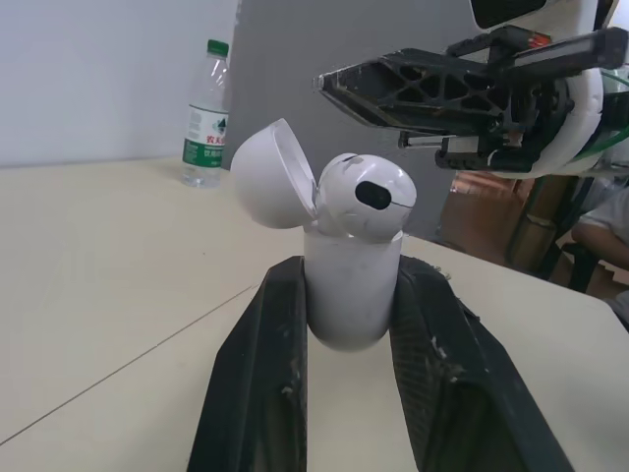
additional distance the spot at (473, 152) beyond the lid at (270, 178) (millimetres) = 98
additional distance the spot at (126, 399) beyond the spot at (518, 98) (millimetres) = 66
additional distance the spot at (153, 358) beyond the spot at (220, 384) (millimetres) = 197
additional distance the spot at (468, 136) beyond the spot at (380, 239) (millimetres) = 96
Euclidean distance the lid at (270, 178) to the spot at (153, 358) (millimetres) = 229
